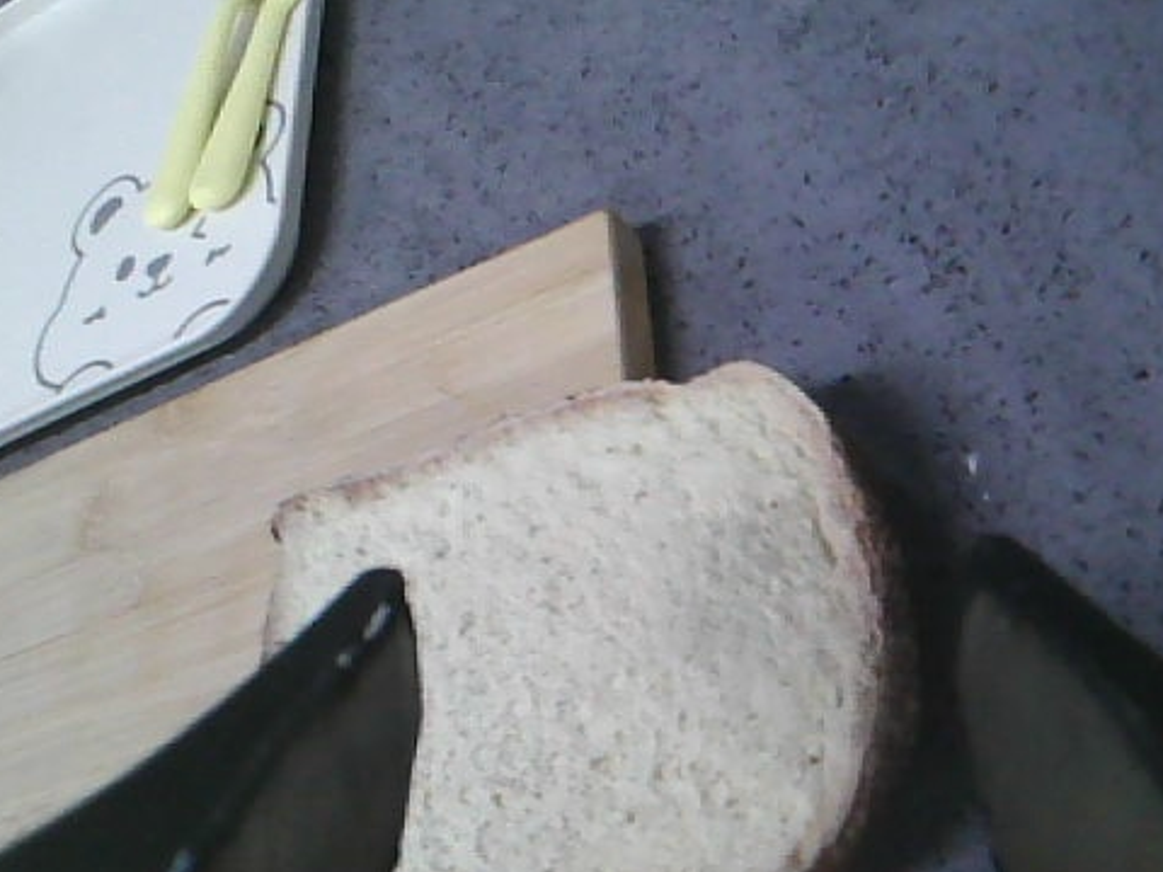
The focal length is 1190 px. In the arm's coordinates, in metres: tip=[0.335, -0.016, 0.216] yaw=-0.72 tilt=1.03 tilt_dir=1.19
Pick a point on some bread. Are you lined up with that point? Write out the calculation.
Bread: at (662, 640)
Going straight down, the gripper lands at: (1033, 829)
Error right in the picture ~ -0.051 m
Error up in the picture ~ 0.030 m
Picture right, in the arm's axes = (cos(yaw), sin(yaw)) = (cos(-0.72), sin(-0.72)) = (0.752, -0.659)
Picture up, in the arm's axes = (-sin(yaw), cos(yaw)) = (0.659, 0.752)
Move = error right * picture right + error up * picture up = -0.051 * (0.752, -0.659) + 0.030 * (0.659, 0.752) = (-0.019, 0.056) m
New position = tip + move = (0.335, -0.016) + (-0.019, 0.056) = (0.316, 0.040) m
Distance to move = sqrt((-0.019)**2 + 0.056**2) = 0.059 m
Lined up (within 0.02 m)? 0.059 >= 0.02, so no
